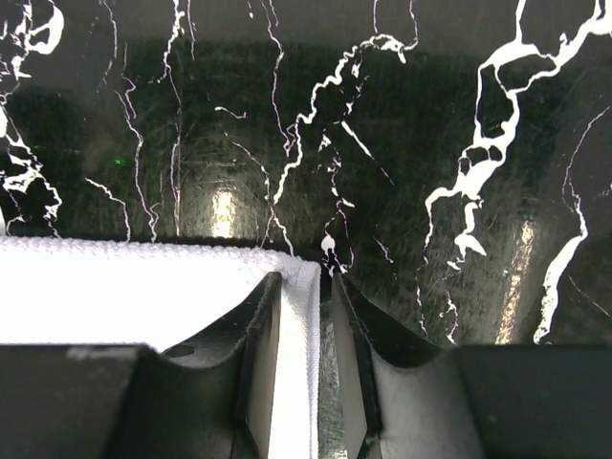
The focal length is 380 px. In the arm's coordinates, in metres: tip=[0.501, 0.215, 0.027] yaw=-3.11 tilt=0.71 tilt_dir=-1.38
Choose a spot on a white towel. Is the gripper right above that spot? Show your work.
White towel: at (71, 291)
Where the gripper would land: (308, 277)
Error right in the image ≈ -0.109 m
Error up in the image ≈ -0.010 m
Image right, in the arm's axes = (cos(yaw), sin(yaw)) = (cos(-3.11), sin(-3.11)) = (-1.000, -0.032)
Image up, in the arm's axes = (-sin(yaw), cos(yaw)) = (0.032, -1.000)
Move = error right × image right + error up × image up = -0.109 × (-1.000, -0.032) + (-0.010) × (0.032, -1.000) = (0.109, 0.013) m
Target = tip + move = (0.501, 0.215) + (0.109, 0.013) = (0.610, 0.228) m
Distance to move = √(0.109² + 0.013²) = 0.110 m
Lined up (within 0.02 m)? 0.110 ≥ 0.02, so no
